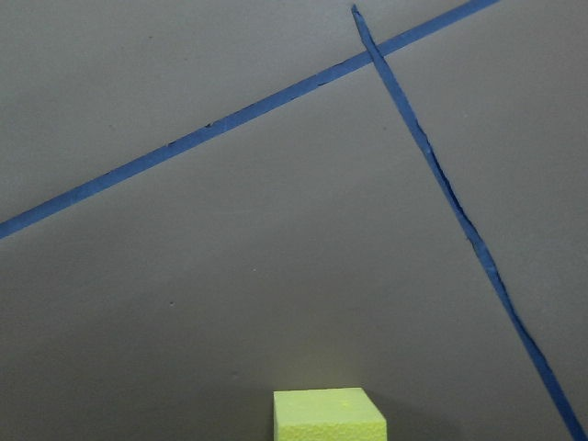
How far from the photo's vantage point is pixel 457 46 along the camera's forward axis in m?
0.33

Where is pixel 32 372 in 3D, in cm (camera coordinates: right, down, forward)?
(-17.3, 9.9, 28.2)

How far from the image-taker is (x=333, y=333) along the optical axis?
0.30 metres

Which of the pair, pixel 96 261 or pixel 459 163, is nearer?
pixel 96 261

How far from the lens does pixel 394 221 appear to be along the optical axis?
12.12 inches

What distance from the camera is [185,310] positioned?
0.29 m

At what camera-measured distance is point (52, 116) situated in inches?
11.76

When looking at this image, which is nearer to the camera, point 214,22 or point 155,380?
point 155,380

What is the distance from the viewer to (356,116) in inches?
12.35

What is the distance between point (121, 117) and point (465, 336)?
28.9 centimetres

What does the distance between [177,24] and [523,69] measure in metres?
0.26

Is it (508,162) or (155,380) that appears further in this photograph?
(508,162)

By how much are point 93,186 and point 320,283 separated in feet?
0.56

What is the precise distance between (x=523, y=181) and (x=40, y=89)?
1.164 feet

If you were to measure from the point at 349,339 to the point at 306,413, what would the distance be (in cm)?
6.8

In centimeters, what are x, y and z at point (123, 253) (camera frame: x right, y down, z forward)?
(-11.7, 2.1, 29.3)

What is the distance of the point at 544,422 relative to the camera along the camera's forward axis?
301mm

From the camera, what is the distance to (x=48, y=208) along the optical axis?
0.29 meters

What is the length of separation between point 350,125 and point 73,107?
197 millimetres

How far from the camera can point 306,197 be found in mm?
305

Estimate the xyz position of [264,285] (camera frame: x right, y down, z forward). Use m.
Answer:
(-0.021, 0.043, 0.297)
